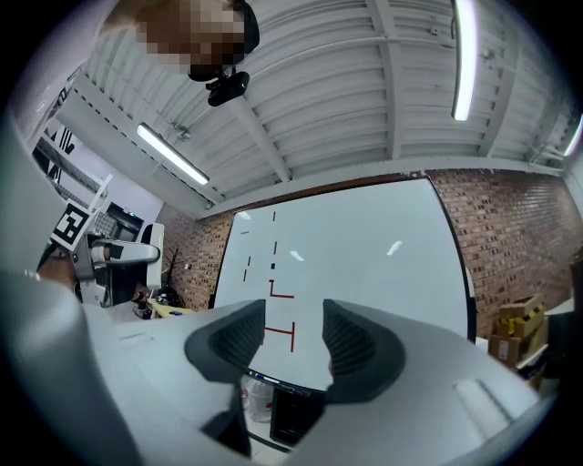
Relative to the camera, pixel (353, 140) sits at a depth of 1.47 m.
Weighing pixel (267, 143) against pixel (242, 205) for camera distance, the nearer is pixel (267, 143).
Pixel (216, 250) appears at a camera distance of 2.00 m.
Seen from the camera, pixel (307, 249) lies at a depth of 0.60 m.
